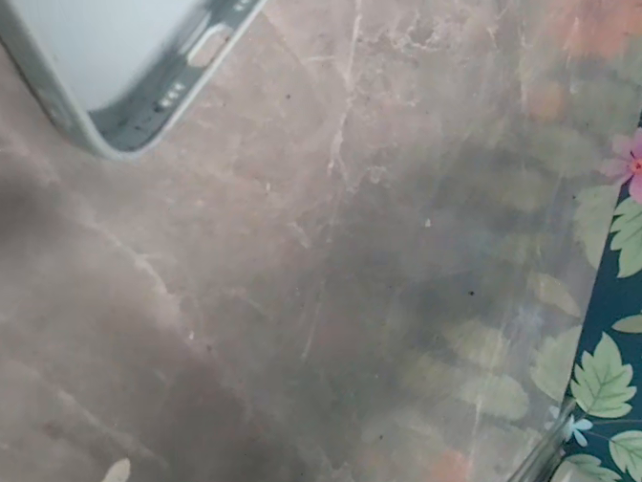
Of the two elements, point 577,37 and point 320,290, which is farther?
point 577,37

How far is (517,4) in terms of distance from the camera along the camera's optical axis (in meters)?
0.316

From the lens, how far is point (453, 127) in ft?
0.951

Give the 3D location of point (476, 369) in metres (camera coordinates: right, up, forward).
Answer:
(0.078, -0.066, 0.429)

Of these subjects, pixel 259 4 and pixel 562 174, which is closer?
pixel 259 4

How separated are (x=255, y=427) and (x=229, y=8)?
0.397ft

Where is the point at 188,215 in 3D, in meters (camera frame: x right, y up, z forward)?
(-0.031, 0.005, 0.149)

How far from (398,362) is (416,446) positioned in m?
0.076

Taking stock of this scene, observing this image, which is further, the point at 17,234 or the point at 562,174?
the point at 562,174

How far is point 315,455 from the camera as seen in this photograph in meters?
0.257

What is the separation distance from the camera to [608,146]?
0.598 meters

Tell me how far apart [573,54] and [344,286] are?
25.3 centimetres

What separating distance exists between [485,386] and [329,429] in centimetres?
22.0

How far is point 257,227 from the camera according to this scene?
17.8 centimetres

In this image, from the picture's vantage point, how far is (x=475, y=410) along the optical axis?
1.497 feet

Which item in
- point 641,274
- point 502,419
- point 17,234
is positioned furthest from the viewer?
point 641,274

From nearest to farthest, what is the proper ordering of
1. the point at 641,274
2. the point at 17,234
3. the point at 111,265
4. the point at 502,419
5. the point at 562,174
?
1. the point at 17,234
2. the point at 111,265
3. the point at 562,174
4. the point at 502,419
5. the point at 641,274

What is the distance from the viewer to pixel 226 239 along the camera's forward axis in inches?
6.55

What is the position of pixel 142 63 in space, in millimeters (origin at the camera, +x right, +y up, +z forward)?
(-34, 33, 122)

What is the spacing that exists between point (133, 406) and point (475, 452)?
14.62 inches

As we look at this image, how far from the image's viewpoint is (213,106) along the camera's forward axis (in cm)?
14.7

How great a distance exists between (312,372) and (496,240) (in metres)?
0.182

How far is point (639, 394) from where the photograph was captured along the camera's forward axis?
784mm
